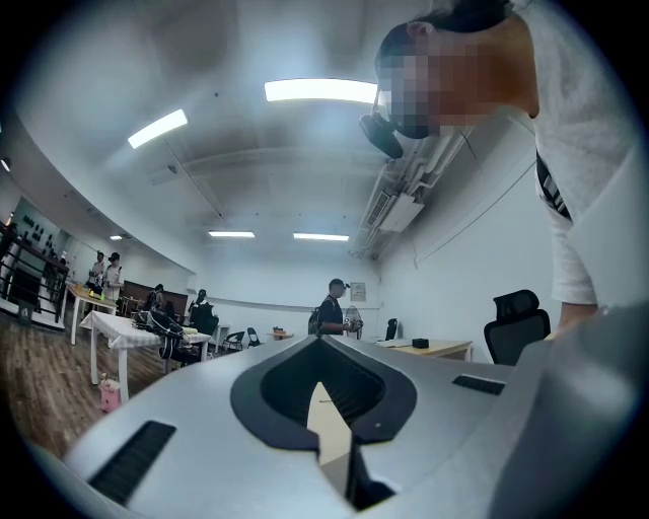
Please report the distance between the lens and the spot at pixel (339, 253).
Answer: It's about 15.7 ft away.
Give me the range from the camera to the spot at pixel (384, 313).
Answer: The depth is 12.9 ft.
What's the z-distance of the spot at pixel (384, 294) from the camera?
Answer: Estimated at 13.3 ft.
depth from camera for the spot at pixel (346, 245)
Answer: 15.0 ft.
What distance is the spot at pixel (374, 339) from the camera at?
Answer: It's roughly 13.0 ft from the lens.
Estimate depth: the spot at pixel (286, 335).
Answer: Roughly 11.7 ft.
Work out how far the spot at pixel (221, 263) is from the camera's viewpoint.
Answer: Depth: 14.6 ft.
